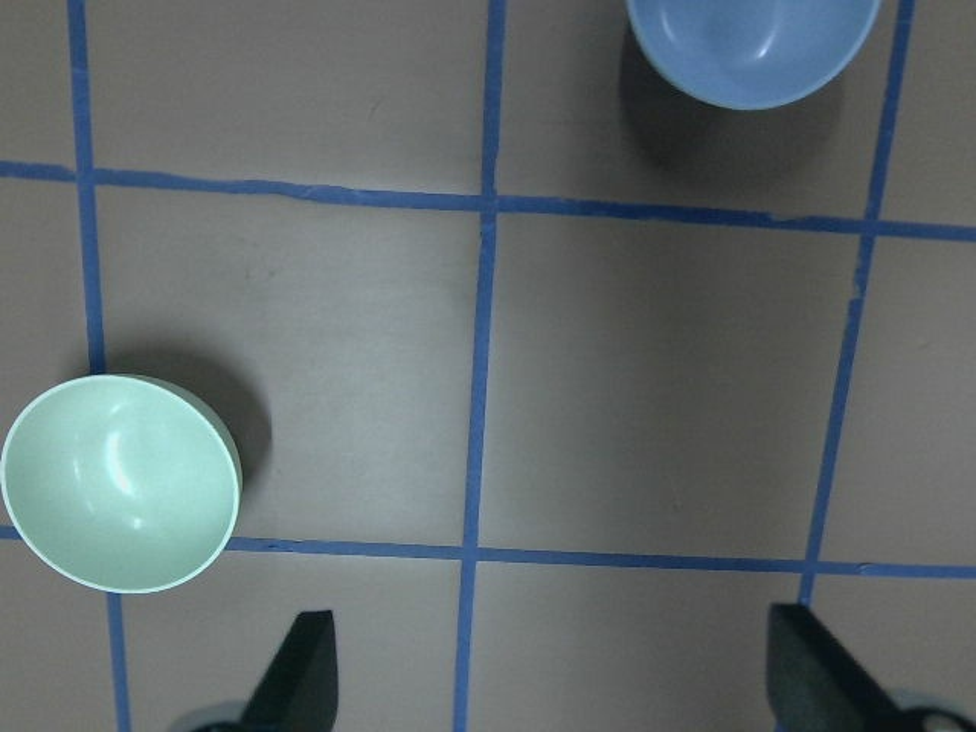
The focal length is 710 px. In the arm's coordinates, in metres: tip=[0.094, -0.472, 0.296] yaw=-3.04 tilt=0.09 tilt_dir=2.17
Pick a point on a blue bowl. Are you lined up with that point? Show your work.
Blue bowl: pixel (737, 54)
Where the gripper would land: (494, 368)
Offset right in the image ≈ 0.146 m
Offset up in the image ≈ 0.186 m
Image right, in the arm's axes = (cos(yaw), sin(yaw)) = (cos(-3.04), sin(-3.04)) = (-0.995, -0.101)
Image up, in the arm's axes = (-sin(yaw), cos(yaw)) = (0.101, -0.995)
Move = offset right × image right + offset up × image up = 0.146 × (-0.995, -0.101) + 0.186 × (0.101, -0.995) = (-0.126, -0.200) m
Target = tip + move = (0.094, -0.472) + (-0.126, -0.200) = (-0.032, -0.672) m
Distance to move = √((-0.126)² + (-0.200)²) = 0.236 m
Lined up (within 0.02 m)? 0.236 ≥ 0.02, so no
